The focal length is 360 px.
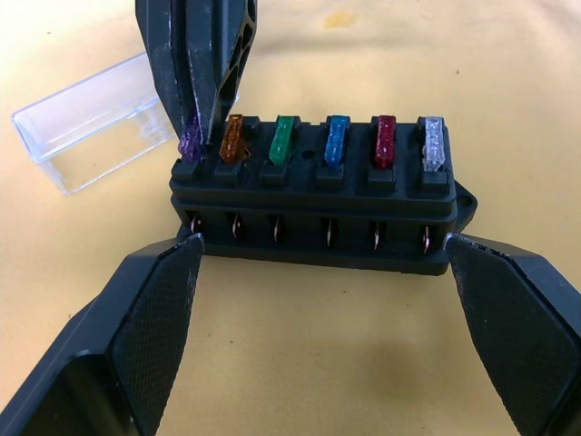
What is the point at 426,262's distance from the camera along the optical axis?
112mm

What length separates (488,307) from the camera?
0.257ft

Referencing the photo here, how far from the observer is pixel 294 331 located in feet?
0.369

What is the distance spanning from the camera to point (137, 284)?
6.6 cm

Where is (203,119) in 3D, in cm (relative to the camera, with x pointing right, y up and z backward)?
(-2.7, 3.0, -11.4)

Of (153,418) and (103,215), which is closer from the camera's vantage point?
(153,418)

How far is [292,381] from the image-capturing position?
10.4cm

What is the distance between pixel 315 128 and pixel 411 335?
7.3cm

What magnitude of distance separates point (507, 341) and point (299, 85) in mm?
149

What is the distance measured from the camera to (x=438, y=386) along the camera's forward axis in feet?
0.319

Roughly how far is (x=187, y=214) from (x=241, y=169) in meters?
0.025

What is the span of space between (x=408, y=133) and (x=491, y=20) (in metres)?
0.136

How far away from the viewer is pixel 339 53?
195 mm

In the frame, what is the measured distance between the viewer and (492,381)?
0.076 m

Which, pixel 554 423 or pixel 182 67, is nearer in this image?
pixel 554 423

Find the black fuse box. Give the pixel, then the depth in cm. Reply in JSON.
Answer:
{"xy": [318, 204], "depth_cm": 11.1}

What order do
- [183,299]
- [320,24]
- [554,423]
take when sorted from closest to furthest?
[554,423]
[183,299]
[320,24]

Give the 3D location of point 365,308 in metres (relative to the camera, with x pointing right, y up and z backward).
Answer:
(0.024, -0.030, -0.114)
